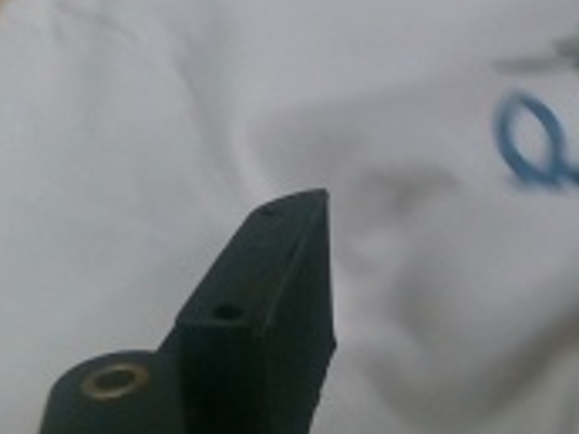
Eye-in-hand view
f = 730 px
Operator: From this vantage point, how far off is pixel (x=405, y=15)?
A) 15 in B) 7 in
Robot: B)
Operator: Which one is closer up, pixel (x=341, y=388) or the white cloth seen at (x=274, y=65)?
A) the white cloth seen at (x=274, y=65) B) pixel (x=341, y=388)
Robot: B)
Operator: Is the camera closer to pixel (x=536, y=105) than to pixel (x=149, y=146)?
A) Yes B) No
Robot: A)
Operator: I'd like the distance from the camera to pixel (x=378, y=92).
A) 10 in B) 3 in C) 4 in D) 7 in
Robot: D)
Operator: Find the real distance, not the image one, between the white cloth seen at (x=274, y=65) and pixel (x=341, y=388). Report lengths in inches. Round it.
Robot: 3 in
